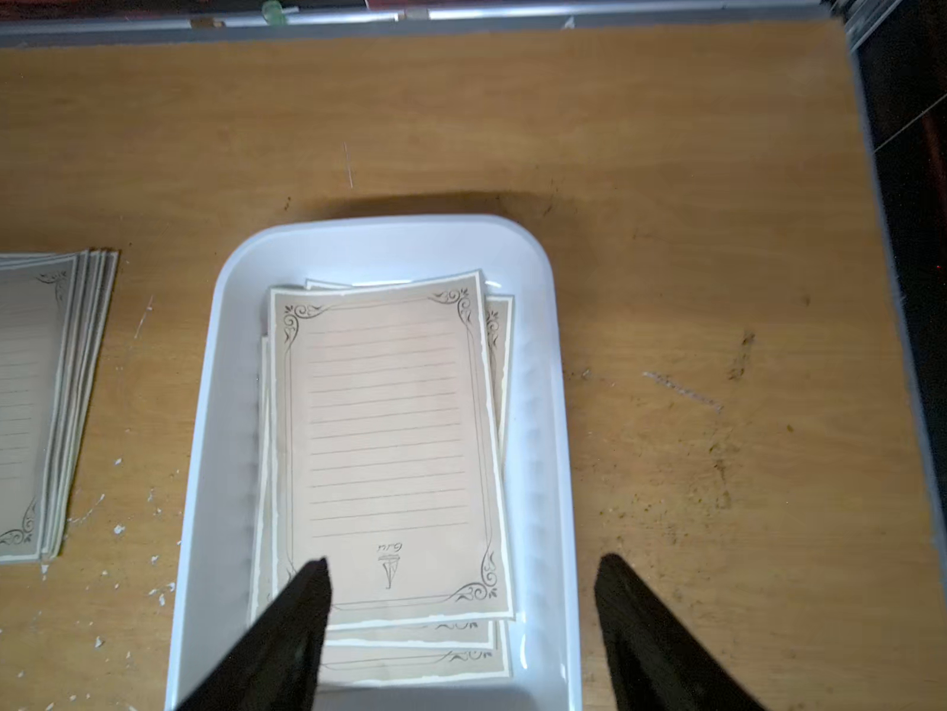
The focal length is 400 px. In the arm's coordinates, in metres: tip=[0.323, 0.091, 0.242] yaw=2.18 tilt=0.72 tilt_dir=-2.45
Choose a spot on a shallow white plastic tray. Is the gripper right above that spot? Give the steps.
Shallow white plastic tray: at (376, 247)
Spot straight below the gripper: (473, 498)
Gap right in the picture ~ -0.076 m
Gap up in the picture ~ 0.179 m
Picture right, in the arm's axes = (cos(yaw), sin(yaw)) = (cos(2.18), sin(2.18)) = (-0.572, 0.820)
Picture up, in the arm's axes = (-sin(yaw), cos(yaw)) = (-0.820, -0.572)
Move = gap right * picture right + gap up * picture up = -0.076 * (-0.572, 0.820) + 0.179 * (-0.820, -0.572) = (-0.103, -0.165) m
Goal = tip + move = (0.323, 0.091) + (-0.103, -0.165) = (0.220, -0.074) m
Length of the move = sqrt((-0.103)**2 + (-0.165)**2) = 0.195 m
Lined up (within 0.02 m)? 0.195 >= 0.02, so no
